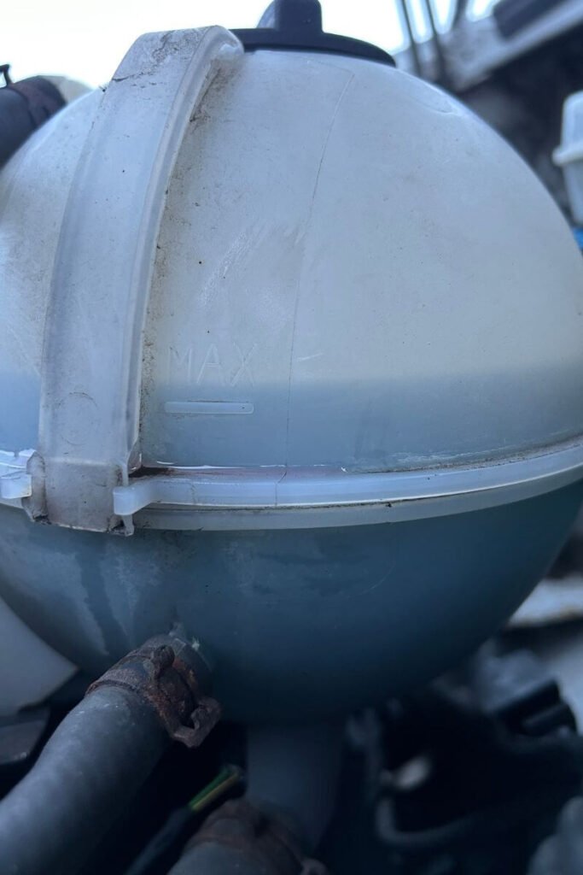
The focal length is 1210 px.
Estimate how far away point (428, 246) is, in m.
0.264
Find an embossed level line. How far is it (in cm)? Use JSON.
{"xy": [208, 408], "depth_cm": 25.6}
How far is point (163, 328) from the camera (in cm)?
25.5
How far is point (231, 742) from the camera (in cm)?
36.1
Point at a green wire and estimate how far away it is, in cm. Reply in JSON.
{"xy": [216, 789], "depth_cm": 34.7}
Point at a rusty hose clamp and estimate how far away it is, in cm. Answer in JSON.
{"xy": [169, 686], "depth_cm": 26.3}
